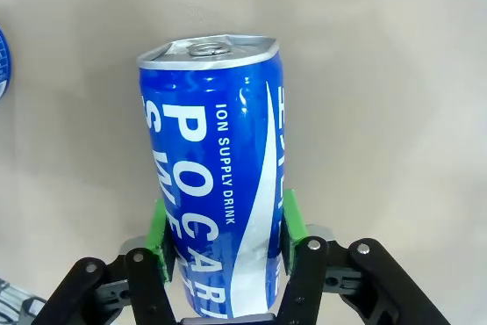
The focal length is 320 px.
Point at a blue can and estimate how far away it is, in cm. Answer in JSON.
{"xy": [212, 90], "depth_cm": 9.0}
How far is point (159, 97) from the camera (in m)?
0.096
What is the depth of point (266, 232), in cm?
11.6
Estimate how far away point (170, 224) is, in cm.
12.2
